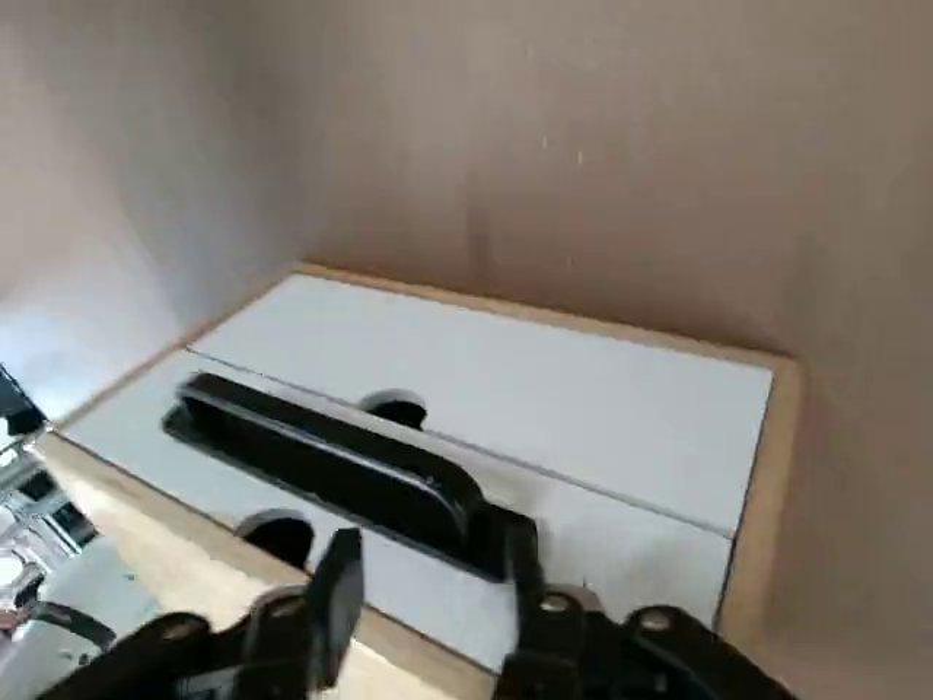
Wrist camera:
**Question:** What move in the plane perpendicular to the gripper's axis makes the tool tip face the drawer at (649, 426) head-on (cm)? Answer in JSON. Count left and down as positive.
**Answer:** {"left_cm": -8.8, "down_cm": -1.1}

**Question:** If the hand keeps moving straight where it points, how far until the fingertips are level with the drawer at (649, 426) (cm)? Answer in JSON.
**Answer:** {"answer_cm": 9.6}

